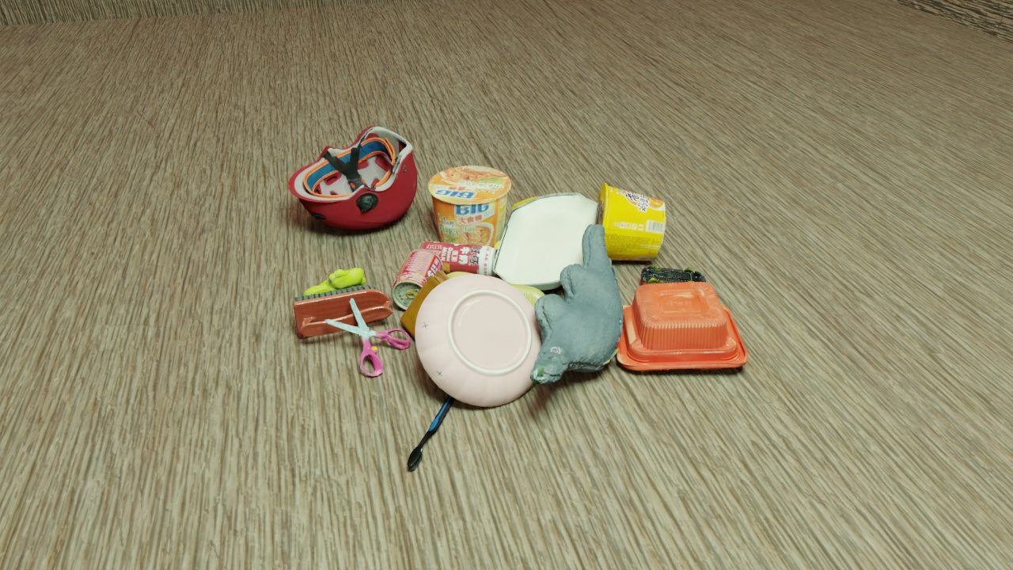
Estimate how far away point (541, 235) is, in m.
1.308
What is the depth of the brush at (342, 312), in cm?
111.5
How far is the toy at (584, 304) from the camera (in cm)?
103.9
